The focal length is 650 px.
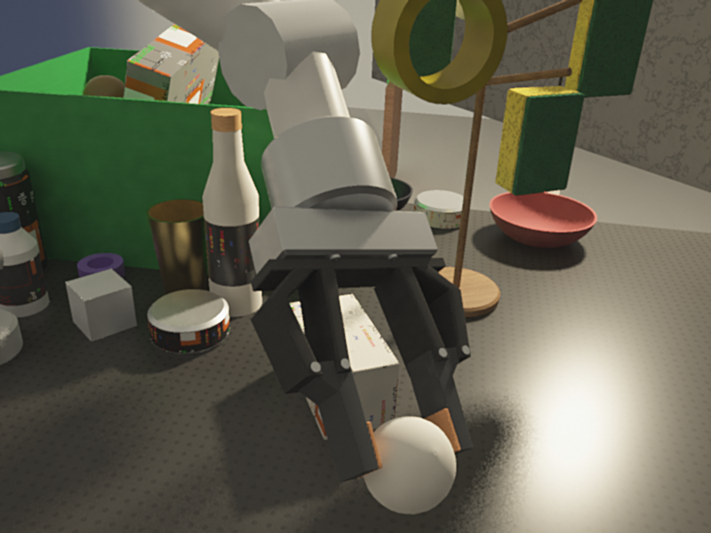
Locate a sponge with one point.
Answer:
(538, 139)

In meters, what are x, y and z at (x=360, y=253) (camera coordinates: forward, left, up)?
(0.318, -0.002, 0.006)

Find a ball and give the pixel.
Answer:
(411, 465)

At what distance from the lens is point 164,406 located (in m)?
0.612

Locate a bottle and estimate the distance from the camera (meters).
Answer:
(230, 218), 0.697 meters

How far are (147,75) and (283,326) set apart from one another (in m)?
0.594

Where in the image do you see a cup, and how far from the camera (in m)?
(179,243), 0.742 m

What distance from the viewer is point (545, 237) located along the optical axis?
901mm

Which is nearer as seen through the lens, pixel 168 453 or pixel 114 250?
pixel 168 453

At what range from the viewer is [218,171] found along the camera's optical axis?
68.7 cm

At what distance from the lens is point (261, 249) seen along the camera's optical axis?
314 millimetres

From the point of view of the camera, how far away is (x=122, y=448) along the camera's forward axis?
0.562 meters

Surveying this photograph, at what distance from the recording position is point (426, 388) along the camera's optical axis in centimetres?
31.8

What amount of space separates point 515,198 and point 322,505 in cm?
65.1

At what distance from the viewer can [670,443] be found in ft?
1.944

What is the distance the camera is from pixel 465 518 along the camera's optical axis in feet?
1.669

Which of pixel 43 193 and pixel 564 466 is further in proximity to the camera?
pixel 43 193

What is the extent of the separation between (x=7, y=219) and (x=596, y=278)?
72.3cm

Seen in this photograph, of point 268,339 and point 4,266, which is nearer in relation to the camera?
point 268,339

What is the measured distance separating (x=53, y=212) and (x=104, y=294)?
0.210 metres

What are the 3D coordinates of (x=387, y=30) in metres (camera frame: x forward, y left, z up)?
(0.514, -0.026, 0.186)
